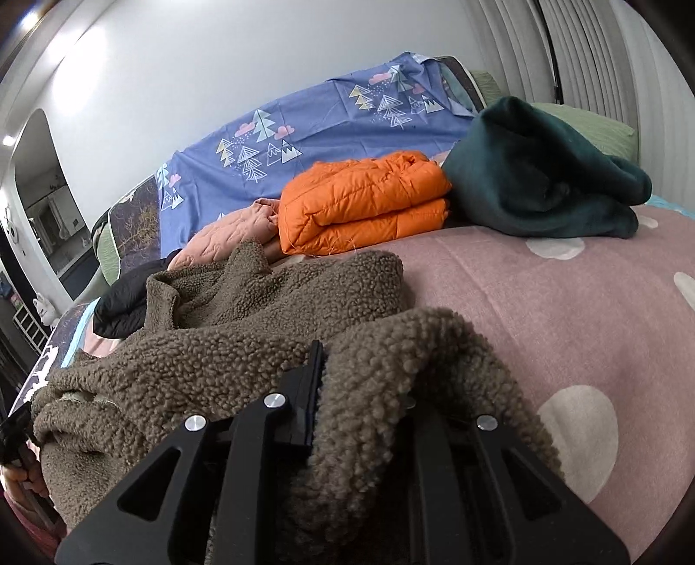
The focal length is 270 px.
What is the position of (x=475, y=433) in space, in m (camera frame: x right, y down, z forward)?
(0.039, 0.045, 0.065)

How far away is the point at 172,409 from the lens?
0.314 feet

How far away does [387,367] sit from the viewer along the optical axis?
0.267ft

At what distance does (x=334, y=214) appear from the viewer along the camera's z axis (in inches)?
11.98

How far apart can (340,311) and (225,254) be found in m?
0.26

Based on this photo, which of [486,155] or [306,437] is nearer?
[306,437]

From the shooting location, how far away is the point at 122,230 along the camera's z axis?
106.7 cm

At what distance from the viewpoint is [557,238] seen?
22.1 centimetres

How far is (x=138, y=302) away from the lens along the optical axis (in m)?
0.41

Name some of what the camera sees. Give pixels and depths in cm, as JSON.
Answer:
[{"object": "blue sheet", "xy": [304, 121], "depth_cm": 91.9}]

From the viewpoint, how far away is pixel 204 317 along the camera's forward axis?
0.849ft

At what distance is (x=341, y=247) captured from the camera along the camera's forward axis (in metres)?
0.32

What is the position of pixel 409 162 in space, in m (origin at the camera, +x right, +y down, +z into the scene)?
(0.091, -0.172, 0.341)

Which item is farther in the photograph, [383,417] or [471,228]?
[471,228]

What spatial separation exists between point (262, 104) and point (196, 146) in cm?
35.0

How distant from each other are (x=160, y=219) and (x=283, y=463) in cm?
130.5

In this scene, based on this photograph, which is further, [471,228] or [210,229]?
[210,229]

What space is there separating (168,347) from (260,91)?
124.3 centimetres
